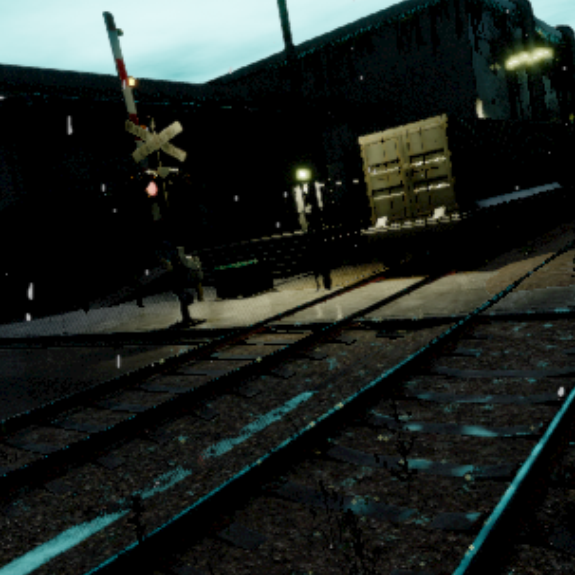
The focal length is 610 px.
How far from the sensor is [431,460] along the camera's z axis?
555 cm

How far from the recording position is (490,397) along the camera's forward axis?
6.94m

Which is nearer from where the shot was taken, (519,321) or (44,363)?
(519,321)

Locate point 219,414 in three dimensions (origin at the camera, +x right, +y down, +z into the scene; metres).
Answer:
(-0.92, 1.66, 7.81)

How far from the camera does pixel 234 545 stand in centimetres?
444

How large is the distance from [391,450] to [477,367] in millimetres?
2773

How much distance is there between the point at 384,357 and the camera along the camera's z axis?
962 centimetres

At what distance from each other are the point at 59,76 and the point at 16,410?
2088 cm

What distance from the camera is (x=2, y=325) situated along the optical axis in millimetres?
24173

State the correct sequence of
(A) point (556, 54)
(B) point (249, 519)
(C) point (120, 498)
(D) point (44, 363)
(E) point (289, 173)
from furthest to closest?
1. (A) point (556, 54)
2. (E) point (289, 173)
3. (D) point (44, 363)
4. (C) point (120, 498)
5. (B) point (249, 519)

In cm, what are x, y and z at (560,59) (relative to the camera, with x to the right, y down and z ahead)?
(2766, -2338, 6756)

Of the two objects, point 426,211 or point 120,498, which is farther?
point 426,211

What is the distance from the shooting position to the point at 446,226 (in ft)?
55.8

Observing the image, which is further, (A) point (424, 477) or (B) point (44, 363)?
(B) point (44, 363)

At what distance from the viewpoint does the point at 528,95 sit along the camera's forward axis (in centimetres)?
5700

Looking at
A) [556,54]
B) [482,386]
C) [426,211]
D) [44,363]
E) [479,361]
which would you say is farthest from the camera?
[556,54]

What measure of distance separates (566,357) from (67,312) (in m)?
21.6

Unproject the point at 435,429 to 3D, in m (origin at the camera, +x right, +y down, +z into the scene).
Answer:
(1.43, 1.42, 6.23)

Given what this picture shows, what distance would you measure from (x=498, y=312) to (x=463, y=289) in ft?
10.4

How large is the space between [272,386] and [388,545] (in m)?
4.72

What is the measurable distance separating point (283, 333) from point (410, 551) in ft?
28.5

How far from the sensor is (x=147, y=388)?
960 centimetres

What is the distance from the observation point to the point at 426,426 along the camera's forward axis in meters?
6.37
